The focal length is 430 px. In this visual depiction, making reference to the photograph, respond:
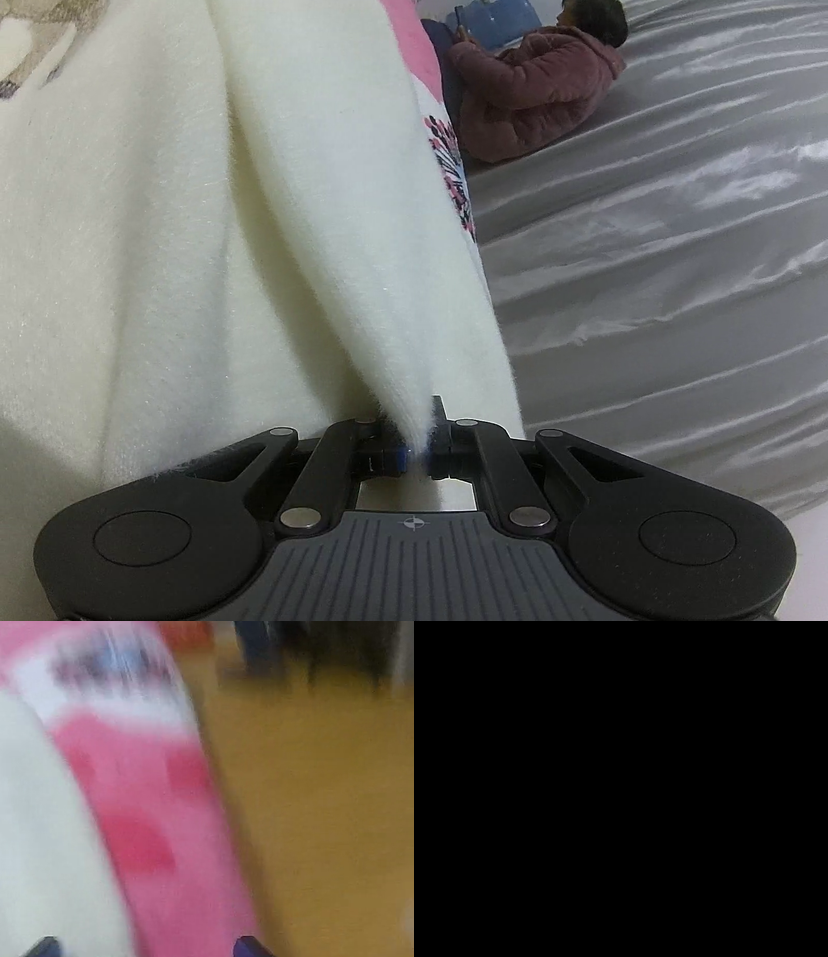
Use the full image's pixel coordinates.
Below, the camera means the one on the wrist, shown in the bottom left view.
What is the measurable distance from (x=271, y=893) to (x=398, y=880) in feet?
0.798

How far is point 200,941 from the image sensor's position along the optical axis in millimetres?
176

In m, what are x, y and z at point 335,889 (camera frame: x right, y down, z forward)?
(0.234, 0.174, 0.753)

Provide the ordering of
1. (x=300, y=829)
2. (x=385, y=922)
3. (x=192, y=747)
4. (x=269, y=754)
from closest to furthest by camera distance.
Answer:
(x=192, y=747)
(x=385, y=922)
(x=300, y=829)
(x=269, y=754)

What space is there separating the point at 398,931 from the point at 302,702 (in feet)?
2.443

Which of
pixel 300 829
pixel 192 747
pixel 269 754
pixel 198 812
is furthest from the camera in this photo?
pixel 269 754

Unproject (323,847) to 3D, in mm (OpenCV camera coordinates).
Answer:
(226, 110, 830)

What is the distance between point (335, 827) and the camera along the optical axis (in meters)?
0.868

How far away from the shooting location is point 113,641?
412 mm

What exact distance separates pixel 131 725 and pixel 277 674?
1.127 m

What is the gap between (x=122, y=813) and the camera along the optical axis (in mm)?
225

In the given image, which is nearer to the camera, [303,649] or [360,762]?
[360,762]

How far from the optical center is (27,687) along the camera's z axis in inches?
14.27

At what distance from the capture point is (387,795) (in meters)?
0.918

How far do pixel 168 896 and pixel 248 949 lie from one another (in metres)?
0.078

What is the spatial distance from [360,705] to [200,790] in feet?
3.509

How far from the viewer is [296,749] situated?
42.15 inches

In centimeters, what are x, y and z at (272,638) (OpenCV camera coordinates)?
(21.7, -48.0, 133.4)

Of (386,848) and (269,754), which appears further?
(269,754)

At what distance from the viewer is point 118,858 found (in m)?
0.202

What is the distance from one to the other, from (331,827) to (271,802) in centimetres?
14.4

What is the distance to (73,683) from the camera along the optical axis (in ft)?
1.135

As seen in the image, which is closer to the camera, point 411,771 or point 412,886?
point 412,886
